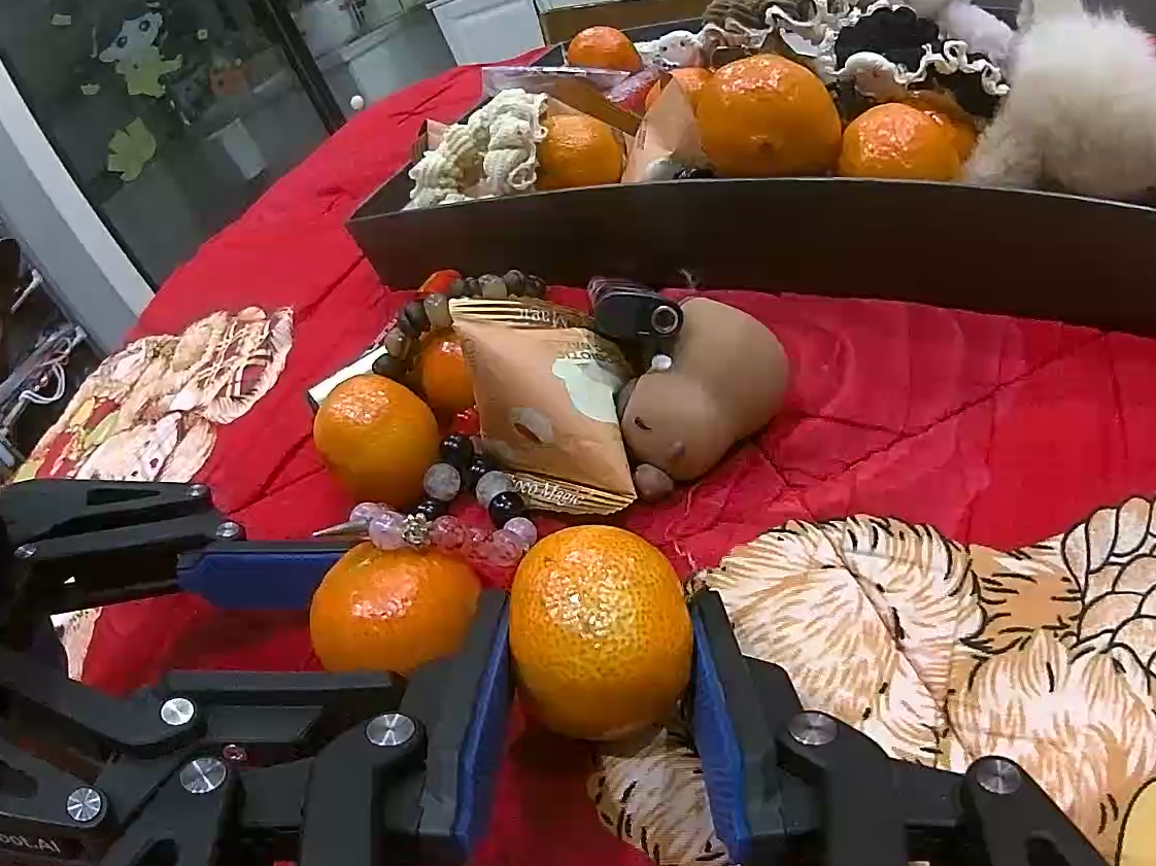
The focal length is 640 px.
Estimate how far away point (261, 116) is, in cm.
143.7
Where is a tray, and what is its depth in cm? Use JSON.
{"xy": [789, 234], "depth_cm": 16.6}
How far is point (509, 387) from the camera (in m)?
0.14
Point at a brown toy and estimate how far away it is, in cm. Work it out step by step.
Pixel: (707, 388)
Opposite edges: (641, 494), (755, 319)
Span in pixels = √((755 - 641)² + (494 - 319)²) = 209 px
Real span ≈ 4.8 cm
Depth = focal length × real span / span in pixels = 640 × 4.8 / 209 = 14.7 cm
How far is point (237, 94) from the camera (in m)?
1.35
